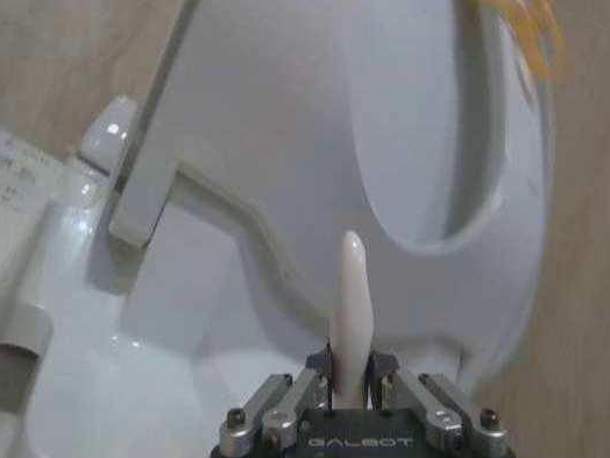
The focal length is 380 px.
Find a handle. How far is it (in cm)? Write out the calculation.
Location: (350, 294)
Opposite edges: (331, 319), (373, 319)
Size in pixels = 373 − 331 = 42 px
True size ≈ 2.0 cm
Depth = focal length × true size / size in pixels = 380 × 2.0 / 42 = 18.1 cm
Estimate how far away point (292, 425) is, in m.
0.124
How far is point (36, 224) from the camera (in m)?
0.209
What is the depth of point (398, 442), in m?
0.125
